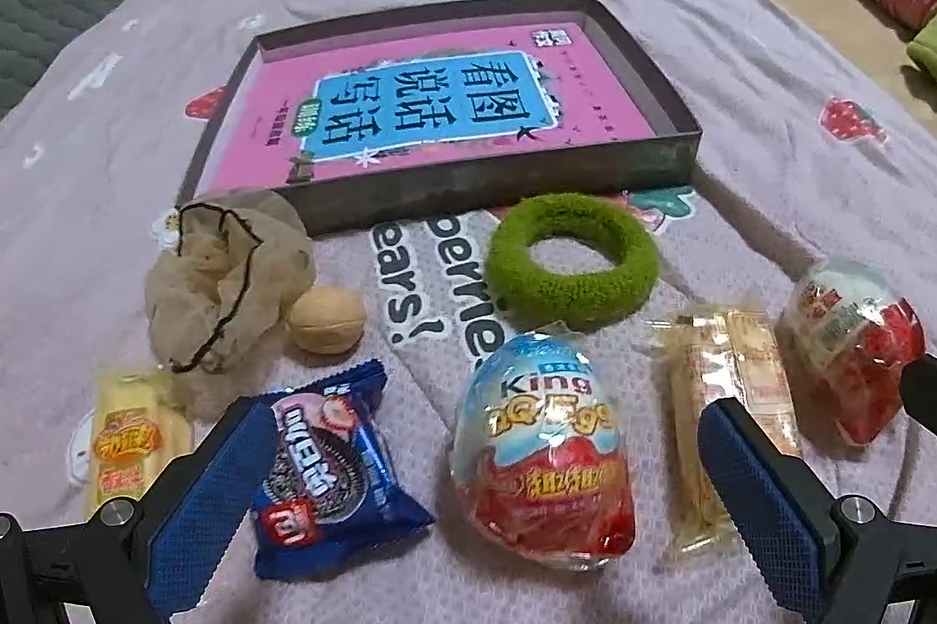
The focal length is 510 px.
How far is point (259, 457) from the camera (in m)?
0.100
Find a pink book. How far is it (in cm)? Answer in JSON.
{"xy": [419, 111], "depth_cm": 34.0}
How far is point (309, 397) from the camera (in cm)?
17.4
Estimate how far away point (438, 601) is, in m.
0.139
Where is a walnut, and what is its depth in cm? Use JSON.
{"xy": [328, 321], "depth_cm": 20.4}
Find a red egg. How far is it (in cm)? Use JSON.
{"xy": [855, 342], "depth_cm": 15.4}
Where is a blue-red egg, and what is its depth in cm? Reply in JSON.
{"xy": [546, 457], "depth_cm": 13.0}
